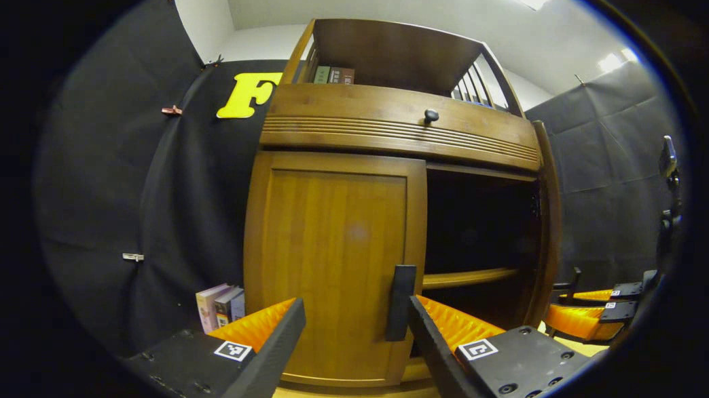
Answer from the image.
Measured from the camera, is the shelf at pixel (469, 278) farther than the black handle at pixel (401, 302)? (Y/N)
Y
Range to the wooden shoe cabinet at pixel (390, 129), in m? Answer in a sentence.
Seen from the camera, the wooden shoe cabinet at pixel (390, 129) lies at a depth of 0.343 metres.
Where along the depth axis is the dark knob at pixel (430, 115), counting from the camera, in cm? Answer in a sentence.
From where the picture was taken, the dark knob at pixel (430, 115) is about 32.8 centimetres away.
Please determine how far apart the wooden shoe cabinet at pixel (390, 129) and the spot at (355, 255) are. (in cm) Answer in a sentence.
The Euclidean distance from the wooden shoe cabinet at pixel (390, 129) to the spot at (355, 255) measures 23.8 centimetres.
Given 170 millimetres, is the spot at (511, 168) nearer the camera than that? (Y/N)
N
